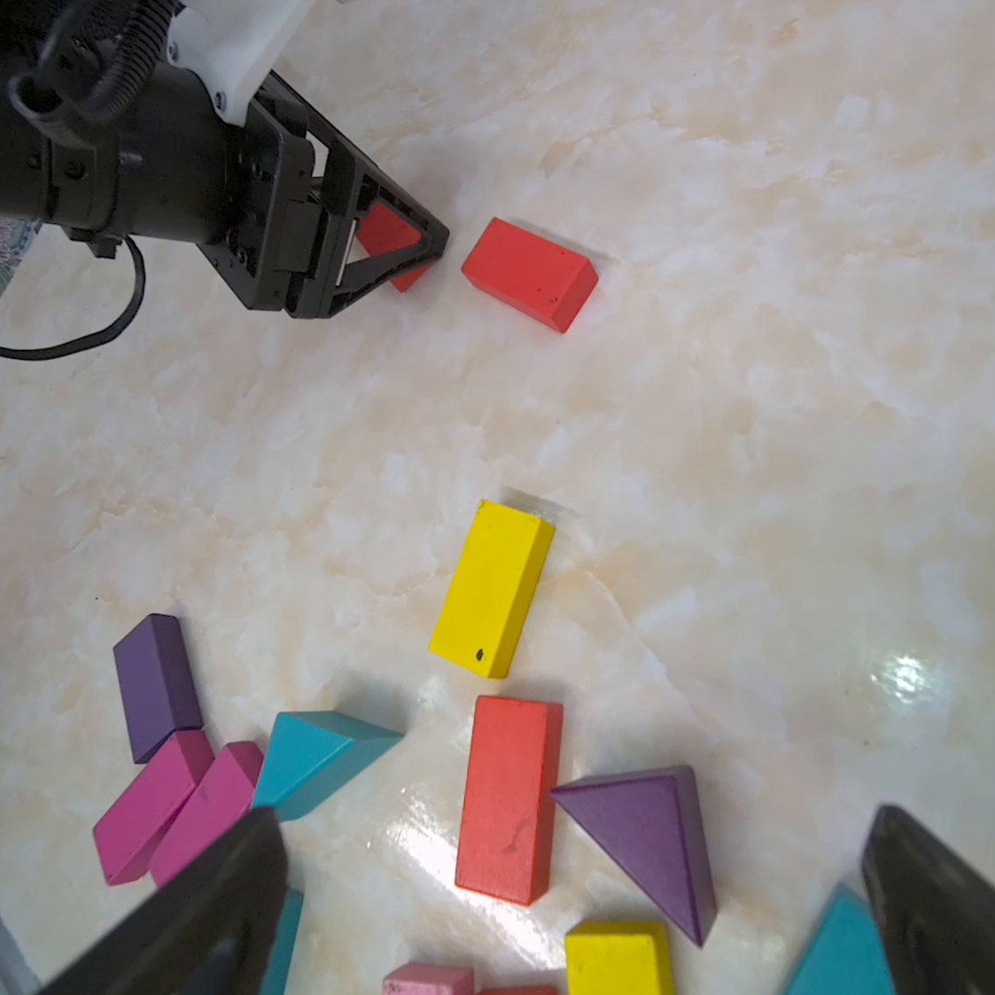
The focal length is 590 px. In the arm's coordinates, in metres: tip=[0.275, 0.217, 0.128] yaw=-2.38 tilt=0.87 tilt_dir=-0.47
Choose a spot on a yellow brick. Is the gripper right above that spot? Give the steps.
Yellow brick: at (494, 581)
Going straight down, the gripper lands at: (688, 798)
Offset right in the image ≈ -0.073 m
Offset up in the image ≈ 0.068 m
Image right, in the arm's axes = (cos(yaw), sin(yaw)) = (cos(-2.38), sin(-2.38)) = (-0.724, -0.690)
Image up, in the arm's axes = (-sin(yaw), cos(yaw)) = (0.690, -0.724)
Move = offset right × image right + offset up × image up = -0.073 × (-0.724, -0.690) + 0.068 × (0.690, -0.724) = (0.100, 0.001) m
Target = tip + move = (0.275, 0.217) + (0.100, 0.001) = (0.375, 0.218) m
Distance to move = √(0.100² + 0.001²) = 0.100 m
Lined up (within 0.02 m)? 0.100 ≥ 0.02, so no
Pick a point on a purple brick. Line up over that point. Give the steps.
Purple brick: at (158, 688)
Going straight down, the gripper lands at: (688, 798)
Offset right in the image ≈ -0.253 m
Offset up in the image ≈ 0.034 m
Image right, in the arm's axes = (cos(yaw), sin(yaw)) = (cos(-2.38), sin(-2.38)) = (-0.724, -0.690)
Image up, in the arm's axes = (-sin(yaw), cos(yaw)) = (0.690, -0.724)
Move = offset right × image right + offset up × image up = -0.253 × (-0.724, -0.690) + 0.034 × (0.690, -0.724) = (0.207, 0.150) m
Target = tip + move = (0.275, 0.217) + (0.207, 0.150) = (0.482, 0.367) m
Distance to move = √(0.207² + 0.150²) = 0.256 m
Lined up before the move (within 0.02 m)? 0.256 ≥ 0.02, so no
